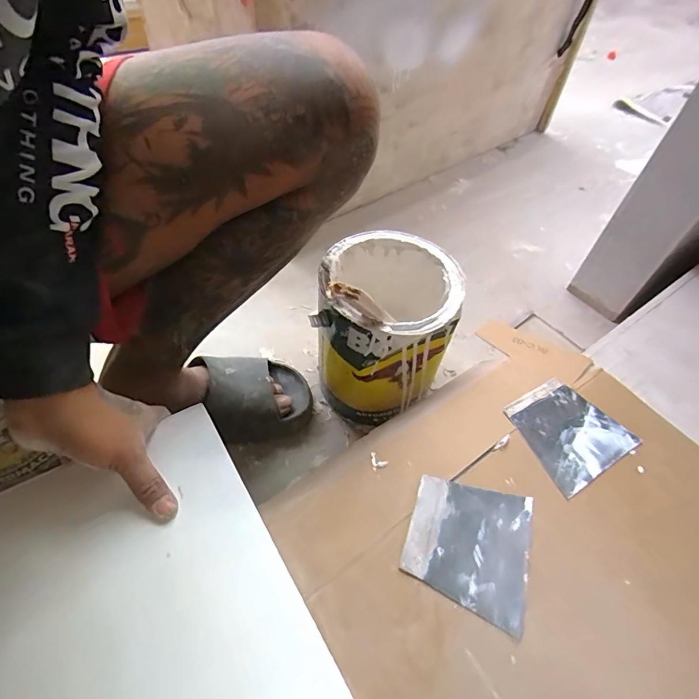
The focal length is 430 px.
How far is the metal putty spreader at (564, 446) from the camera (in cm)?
42.9
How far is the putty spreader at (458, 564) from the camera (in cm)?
36.1
